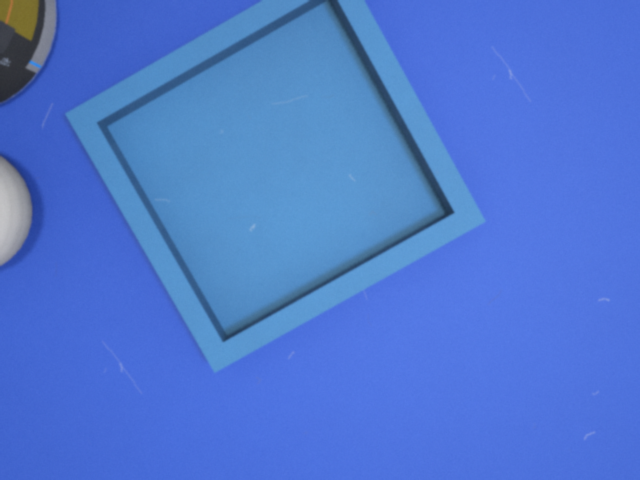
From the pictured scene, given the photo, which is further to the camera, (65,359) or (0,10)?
(65,359)

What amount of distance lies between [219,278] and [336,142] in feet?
0.20

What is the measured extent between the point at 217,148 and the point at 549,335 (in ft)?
0.43

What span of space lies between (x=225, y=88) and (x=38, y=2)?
62 mm

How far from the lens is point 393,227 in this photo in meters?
0.21

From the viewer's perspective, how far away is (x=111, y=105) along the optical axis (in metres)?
0.20

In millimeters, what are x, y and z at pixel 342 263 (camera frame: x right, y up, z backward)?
(8, -8, -213)

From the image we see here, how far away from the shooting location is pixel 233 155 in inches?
8.33

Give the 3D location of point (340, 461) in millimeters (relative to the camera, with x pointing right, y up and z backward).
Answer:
(7, -78, -220)

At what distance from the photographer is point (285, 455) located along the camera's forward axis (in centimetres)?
22.0

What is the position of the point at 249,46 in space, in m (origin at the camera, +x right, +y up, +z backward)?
(-0.024, 0.065, -0.210)

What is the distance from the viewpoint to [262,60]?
0.21 metres

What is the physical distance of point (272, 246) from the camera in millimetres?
213

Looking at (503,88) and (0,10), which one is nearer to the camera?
(0,10)

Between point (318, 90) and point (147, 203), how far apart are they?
68 millimetres

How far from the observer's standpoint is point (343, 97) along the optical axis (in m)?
0.21

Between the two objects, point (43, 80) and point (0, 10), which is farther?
point (43, 80)

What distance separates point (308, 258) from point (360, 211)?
24 mm

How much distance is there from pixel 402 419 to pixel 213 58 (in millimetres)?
138

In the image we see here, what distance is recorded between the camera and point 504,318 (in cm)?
21.7

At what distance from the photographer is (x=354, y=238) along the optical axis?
0.699ft
